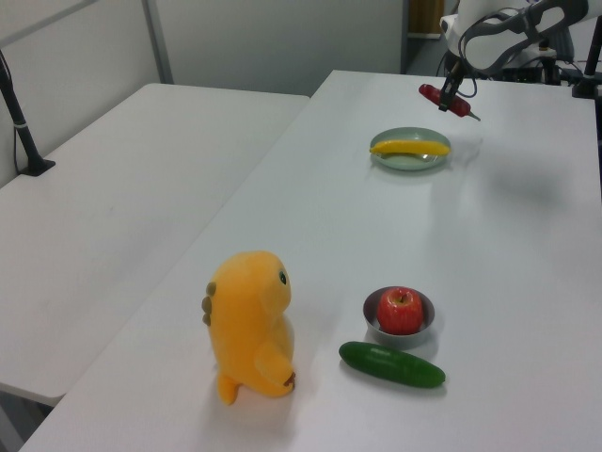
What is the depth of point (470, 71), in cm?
132.4
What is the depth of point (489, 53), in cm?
111.6
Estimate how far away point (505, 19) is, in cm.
113.0
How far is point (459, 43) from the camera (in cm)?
125.9
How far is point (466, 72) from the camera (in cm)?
132.4
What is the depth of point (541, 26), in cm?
102.9
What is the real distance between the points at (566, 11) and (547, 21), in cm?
3.5
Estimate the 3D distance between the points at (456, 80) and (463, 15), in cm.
17.0
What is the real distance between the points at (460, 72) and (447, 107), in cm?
12.8
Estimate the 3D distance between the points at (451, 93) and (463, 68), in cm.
6.3
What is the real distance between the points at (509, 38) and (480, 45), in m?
0.059
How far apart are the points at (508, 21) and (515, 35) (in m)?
0.031
